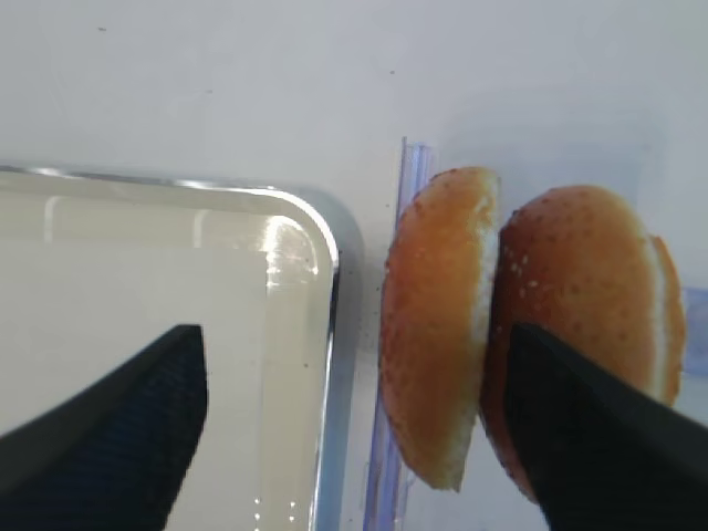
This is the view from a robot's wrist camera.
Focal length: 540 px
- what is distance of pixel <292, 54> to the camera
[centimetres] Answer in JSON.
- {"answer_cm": 22.4}
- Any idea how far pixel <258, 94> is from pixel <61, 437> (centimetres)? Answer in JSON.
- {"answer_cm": 17.7}
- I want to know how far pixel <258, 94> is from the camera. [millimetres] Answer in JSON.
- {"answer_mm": 226}
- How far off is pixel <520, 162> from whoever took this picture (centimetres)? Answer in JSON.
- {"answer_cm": 21.7}
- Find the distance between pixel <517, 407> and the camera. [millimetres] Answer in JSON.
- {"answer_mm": 114}
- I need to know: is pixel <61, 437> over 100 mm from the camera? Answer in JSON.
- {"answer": false}
